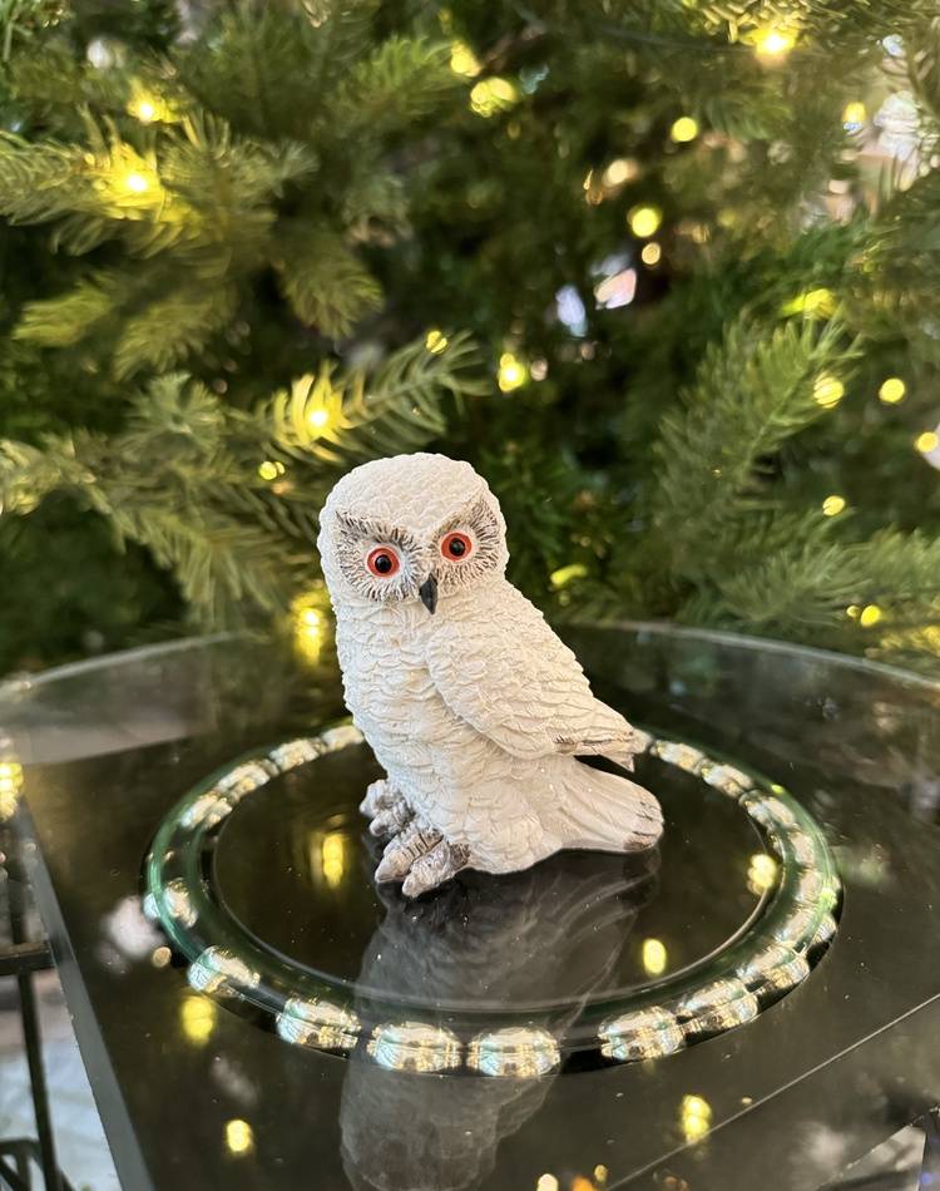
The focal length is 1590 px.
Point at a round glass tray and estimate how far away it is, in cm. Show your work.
Position in the image: (491, 932)
Opposite edges: (146, 907), (832, 932)
Span in pixels = √((832 − 146)² + (932 − 907)²) = 686 px
True span ≈ 14.5 cm
Depth = focal length × true span ÷ span in pixels = 1590 × 14.5 ÷ 686 = 33.6 cm
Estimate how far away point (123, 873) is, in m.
0.355
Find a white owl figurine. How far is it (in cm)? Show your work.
Position in the image: (464, 683)
Opposite edges: (366, 465), (543, 856)
Span in pixels = √((543 − 366)² + (856 − 465)²) = 429 px
True span ≈ 9.0 cm
Depth = focal length × true span ÷ span in pixels = 1590 × 9.0 ÷ 429 = 33.4 cm
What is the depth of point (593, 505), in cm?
45.9
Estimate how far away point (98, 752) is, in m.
0.409
